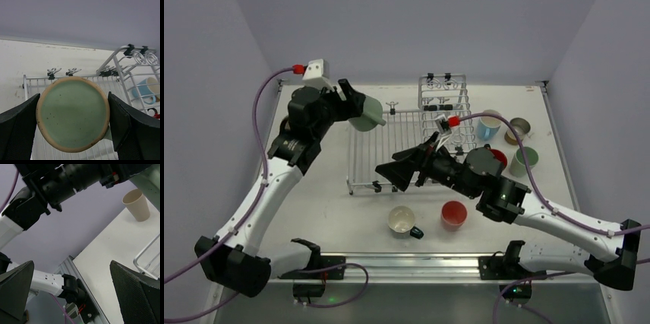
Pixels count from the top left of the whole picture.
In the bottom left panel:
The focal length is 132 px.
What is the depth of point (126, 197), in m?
0.568
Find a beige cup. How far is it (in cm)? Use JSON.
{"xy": [136, 204], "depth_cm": 51.4}
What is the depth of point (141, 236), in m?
0.551
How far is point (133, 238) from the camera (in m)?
0.571
